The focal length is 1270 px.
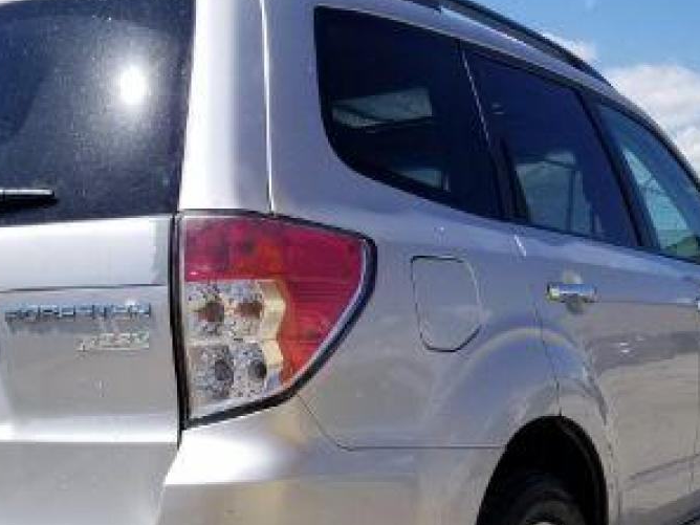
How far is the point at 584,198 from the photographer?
12.6ft

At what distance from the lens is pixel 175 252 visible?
89.6 inches

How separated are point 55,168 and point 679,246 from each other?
2665mm

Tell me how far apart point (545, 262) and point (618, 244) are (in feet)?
2.57

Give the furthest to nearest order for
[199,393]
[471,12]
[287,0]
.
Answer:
[471,12]
[287,0]
[199,393]

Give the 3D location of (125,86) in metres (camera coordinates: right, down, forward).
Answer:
(-0.45, -0.35, 2.53)

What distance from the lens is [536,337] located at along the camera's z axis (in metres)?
3.01

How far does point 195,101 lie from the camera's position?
2.43 meters

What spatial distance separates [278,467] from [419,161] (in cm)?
96

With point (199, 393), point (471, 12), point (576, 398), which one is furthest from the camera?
point (471, 12)

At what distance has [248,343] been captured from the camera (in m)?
2.26

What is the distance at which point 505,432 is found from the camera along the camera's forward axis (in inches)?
108

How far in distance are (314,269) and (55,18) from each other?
87 cm

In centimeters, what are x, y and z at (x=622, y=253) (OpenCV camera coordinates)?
(81, -2, 387)

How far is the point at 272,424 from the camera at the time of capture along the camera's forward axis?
88.1 inches

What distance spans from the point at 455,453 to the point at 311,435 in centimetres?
42

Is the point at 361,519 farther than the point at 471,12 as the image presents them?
No

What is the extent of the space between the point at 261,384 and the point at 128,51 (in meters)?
0.78

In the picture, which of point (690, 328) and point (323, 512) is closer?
point (323, 512)

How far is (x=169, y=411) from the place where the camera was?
2.25 meters

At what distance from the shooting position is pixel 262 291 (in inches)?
89.7

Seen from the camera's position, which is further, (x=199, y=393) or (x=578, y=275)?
(x=578, y=275)

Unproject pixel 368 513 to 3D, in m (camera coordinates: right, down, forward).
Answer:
(0.03, 0.47, 2.36)
